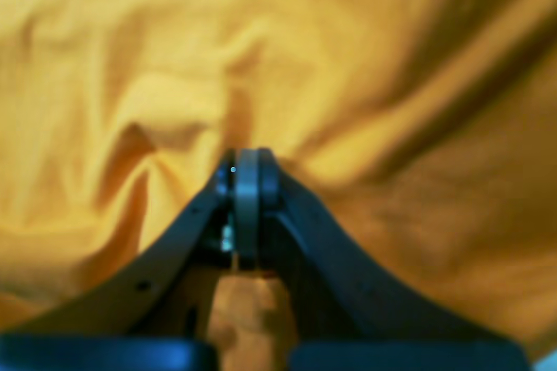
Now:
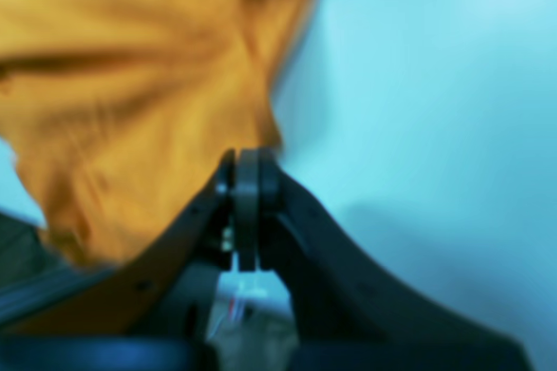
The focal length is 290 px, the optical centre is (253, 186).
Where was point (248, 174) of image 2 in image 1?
on the gripper
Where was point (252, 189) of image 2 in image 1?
moved
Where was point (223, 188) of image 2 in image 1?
on the gripper
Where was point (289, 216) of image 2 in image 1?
on the gripper
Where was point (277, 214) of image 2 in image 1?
on the gripper
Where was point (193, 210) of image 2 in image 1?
on the gripper
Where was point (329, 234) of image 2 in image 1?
on the gripper
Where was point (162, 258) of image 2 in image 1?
on the gripper
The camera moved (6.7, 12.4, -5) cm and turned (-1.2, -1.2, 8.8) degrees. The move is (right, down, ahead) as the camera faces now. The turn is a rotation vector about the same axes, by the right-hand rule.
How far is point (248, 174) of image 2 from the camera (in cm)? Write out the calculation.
Match in image 1: it moves with the camera, so can't triangulate
Depth by eye ≈ 9.3 cm
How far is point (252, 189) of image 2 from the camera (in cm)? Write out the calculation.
Match in image 1: it moved, so can't triangulate
Depth by eye ≈ 9.0 cm
